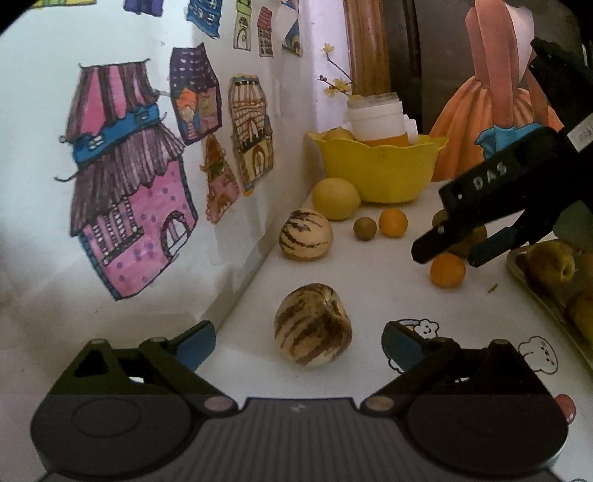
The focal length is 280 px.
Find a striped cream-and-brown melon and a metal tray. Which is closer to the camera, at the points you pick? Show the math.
Striped cream-and-brown melon: at (311, 323), depth ≈ 14.6 cm
Metal tray: at (513, 260), depth ≈ 22.9 cm
Comparison: 14.6 < 22.9
Closer to the camera: striped cream-and-brown melon
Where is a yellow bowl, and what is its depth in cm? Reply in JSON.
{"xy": [386, 174], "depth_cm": 33.4}
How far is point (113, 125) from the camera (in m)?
0.090
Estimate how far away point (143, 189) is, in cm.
11.5
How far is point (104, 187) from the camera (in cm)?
9.3
